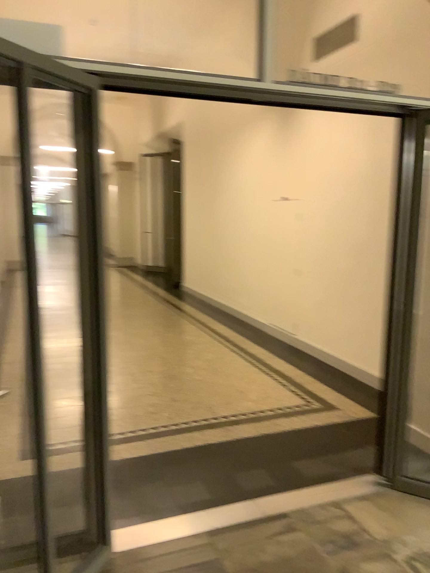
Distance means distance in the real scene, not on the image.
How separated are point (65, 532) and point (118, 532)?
32cm

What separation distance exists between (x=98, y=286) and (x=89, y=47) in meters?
1.07

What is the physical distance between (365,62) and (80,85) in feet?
11.5

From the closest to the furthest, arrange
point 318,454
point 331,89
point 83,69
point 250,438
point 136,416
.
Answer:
point 83,69
point 331,89
point 318,454
point 250,438
point 136,416

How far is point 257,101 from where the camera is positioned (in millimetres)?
2271

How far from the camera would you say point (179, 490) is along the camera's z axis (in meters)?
2.72

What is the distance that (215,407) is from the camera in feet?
12.8

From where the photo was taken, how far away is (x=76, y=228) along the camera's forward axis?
6.56ft

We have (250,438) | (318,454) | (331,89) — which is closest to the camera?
(331,89)

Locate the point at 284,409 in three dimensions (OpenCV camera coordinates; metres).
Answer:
(0.57, 1.05, 3.88)

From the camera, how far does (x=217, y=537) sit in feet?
7.68

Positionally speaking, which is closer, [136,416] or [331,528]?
[331,528]

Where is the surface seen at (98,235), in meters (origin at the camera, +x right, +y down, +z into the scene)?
(-0.50, -0.20, 2.07)

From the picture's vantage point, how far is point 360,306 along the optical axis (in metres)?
4.62

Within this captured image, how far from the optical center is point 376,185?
4.34 meters

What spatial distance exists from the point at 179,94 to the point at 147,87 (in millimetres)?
154

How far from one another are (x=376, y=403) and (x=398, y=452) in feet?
3.46

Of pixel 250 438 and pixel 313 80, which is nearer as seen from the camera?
pixel 313 80

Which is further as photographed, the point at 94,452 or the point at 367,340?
the point at 367,340

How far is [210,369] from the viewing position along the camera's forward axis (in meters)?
4.86

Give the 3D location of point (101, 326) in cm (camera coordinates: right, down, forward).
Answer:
(-51, 21, 214)

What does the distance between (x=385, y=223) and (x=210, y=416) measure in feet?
7.38

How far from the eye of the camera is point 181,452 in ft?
10.3
